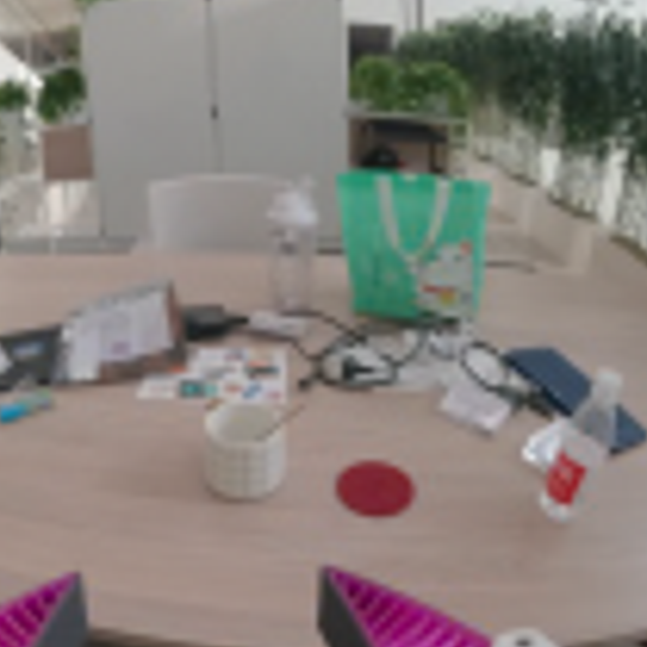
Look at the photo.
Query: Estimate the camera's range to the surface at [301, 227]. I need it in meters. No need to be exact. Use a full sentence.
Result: Looking through the camera, the surface at [301, 227] is about 0.90 meters away.
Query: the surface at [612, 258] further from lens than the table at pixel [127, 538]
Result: Yes
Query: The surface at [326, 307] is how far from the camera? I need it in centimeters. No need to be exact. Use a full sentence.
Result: The surface at [326, 307] has a depth from the camera of 102 centimeters.
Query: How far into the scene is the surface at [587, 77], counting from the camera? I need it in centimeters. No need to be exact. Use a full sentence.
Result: From the viewpoint of this photo, the surface at [587, 77] is 312 centimeters away.
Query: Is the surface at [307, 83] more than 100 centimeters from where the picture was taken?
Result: Yes
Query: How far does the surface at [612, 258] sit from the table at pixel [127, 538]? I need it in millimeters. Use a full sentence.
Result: The distance separating the table at pixel [127, 538] and the surface at [612, 258] is roughly 3144 millimeters.
